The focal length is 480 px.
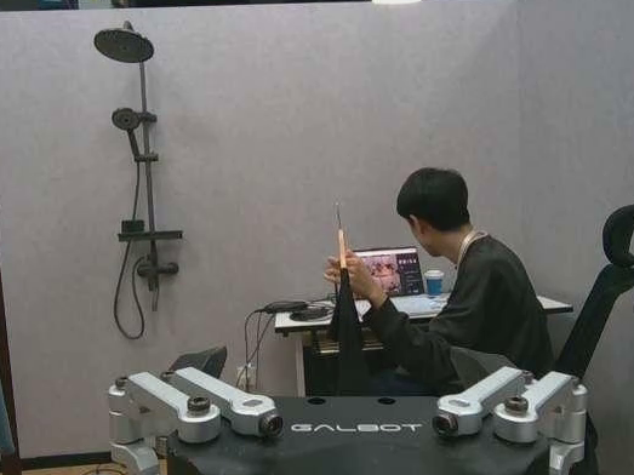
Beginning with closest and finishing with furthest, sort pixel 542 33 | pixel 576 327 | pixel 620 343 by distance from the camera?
pixel 576 327 < pixel 620 343 < pixel 542 33

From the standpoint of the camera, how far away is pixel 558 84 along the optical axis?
203.3cm

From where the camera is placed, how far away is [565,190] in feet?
6.575

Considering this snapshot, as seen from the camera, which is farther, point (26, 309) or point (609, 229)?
point (26, 309)

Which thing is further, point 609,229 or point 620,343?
point 620,343

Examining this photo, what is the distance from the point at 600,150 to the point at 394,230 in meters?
0.938

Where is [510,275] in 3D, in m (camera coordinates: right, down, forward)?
(0.510, 0.101, 1.244)

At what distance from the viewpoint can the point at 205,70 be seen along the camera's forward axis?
2.278 meters

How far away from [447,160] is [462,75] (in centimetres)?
43.5

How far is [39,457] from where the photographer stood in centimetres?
227.8

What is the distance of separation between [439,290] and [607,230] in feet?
3.422

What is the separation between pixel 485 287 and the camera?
122.2cm

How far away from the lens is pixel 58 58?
7.338 feet

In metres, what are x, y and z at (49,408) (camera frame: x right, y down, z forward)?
(-1.298, 0.833, 2.273)

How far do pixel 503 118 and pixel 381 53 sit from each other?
68.6 centimetres

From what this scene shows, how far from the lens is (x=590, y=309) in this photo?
1.119 m

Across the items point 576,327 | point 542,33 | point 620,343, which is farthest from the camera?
point 542,33

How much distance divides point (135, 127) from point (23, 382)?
1.342 meters

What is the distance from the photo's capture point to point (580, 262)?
1.923m

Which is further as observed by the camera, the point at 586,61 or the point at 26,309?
the point at 26,309

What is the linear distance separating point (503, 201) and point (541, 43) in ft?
2.433

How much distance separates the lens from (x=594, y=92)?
1.801m

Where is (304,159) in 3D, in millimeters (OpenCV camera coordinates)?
(-57, -378, 2317)
